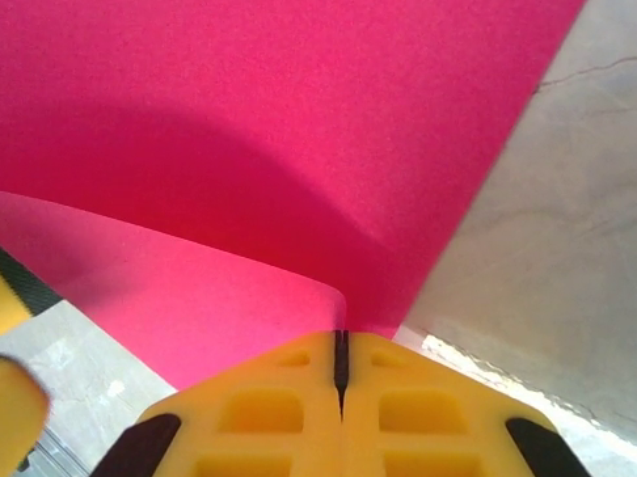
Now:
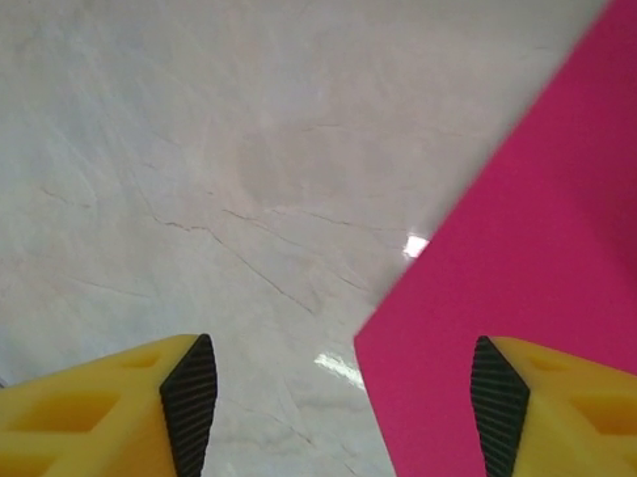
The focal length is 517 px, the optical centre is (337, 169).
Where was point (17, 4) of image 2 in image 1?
out of view
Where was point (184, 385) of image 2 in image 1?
on the gripper
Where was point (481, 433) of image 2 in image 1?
on the gripper
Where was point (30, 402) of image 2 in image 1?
on the gripper
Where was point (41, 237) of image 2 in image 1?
out of view
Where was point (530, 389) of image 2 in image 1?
on the gripper
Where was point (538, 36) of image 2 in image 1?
out of view
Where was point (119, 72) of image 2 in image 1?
out of view
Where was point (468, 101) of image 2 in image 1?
out of view
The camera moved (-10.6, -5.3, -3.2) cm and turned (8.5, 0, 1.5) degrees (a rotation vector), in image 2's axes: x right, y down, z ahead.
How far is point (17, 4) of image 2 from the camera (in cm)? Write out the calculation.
In image 1: out of view, so can't triangulate
Depth ≈ 26.1 cm
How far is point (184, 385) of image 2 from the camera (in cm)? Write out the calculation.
In image 1: it moves with the camera, so can't triangulate
Depth ≈ 7.8 cm
